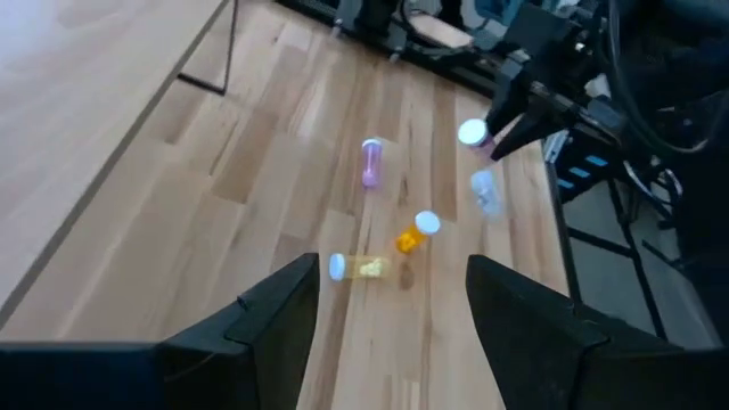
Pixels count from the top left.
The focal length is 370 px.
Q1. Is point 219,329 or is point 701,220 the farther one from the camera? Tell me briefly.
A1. It's point 701,220.

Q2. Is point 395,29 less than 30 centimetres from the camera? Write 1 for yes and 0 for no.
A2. 0

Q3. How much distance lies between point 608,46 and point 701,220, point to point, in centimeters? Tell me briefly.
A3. I'd say 255 centimetres.

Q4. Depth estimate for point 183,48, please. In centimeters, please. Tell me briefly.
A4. Roughly 28 centimetres from the viewpoint.

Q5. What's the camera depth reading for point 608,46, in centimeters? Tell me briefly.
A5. 32 centimetres from the camera.

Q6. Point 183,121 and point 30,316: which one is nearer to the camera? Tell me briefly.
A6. Should be point 30,316.

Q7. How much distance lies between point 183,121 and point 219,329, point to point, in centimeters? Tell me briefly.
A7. Straight line: 42 centimetres.

